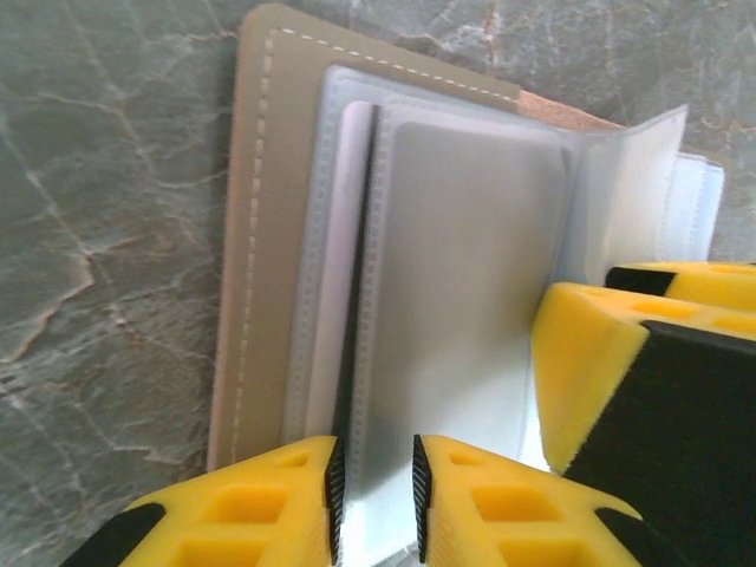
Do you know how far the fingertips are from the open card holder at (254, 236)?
roughly 5 centimeters
